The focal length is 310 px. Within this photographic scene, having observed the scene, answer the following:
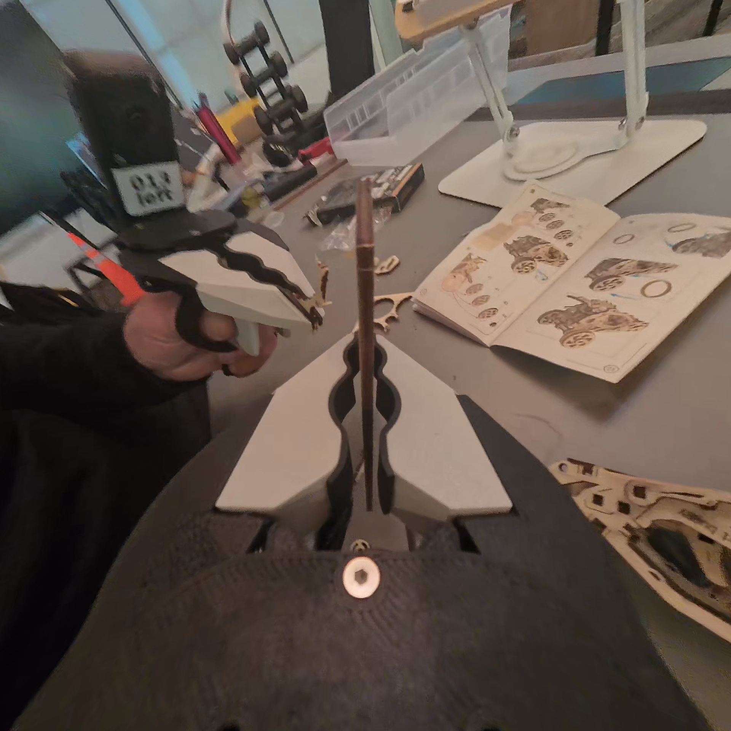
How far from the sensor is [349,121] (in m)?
0.628

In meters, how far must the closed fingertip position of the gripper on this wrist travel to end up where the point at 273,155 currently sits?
0.963

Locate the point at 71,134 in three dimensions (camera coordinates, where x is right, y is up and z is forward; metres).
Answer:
(-2.432, 1.909, 2.536)

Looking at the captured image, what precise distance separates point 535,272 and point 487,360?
0.088 meters

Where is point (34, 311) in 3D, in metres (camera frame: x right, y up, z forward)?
(-1.257, 0.205, 1.165)

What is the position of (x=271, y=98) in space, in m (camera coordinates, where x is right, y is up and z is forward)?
(-0.325, 0.927, 1.063)

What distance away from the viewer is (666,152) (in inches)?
11.07

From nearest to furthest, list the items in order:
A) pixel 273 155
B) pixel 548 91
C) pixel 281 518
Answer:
pixel 281 518 → pixel 548 91 → pixel 273 155

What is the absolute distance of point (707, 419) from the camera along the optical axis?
0.505 ft

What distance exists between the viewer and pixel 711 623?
0.298 feet

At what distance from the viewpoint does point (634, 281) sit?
0.199 metres

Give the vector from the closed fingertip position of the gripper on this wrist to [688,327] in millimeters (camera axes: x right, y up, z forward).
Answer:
(194, 8, 32)

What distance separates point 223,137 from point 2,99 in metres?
2.566

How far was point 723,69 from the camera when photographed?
329 mm

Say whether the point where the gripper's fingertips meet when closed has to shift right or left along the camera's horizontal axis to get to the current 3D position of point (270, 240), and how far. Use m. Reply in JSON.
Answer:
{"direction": "left", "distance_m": 0.064}

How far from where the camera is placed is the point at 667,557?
0.408ft

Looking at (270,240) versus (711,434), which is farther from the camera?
(270,240)

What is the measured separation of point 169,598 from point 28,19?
4080mm

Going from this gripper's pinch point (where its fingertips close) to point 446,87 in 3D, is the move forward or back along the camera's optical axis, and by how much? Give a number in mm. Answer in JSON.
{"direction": "forward", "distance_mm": 348}

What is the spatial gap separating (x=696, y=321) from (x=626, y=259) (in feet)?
0.191

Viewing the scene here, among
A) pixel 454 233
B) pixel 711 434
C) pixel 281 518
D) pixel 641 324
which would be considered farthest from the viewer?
pixel 454 233

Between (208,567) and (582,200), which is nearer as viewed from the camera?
(208,567)

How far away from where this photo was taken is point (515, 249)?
265 mm

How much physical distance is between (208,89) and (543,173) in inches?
207.63

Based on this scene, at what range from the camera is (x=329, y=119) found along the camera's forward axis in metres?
0.608
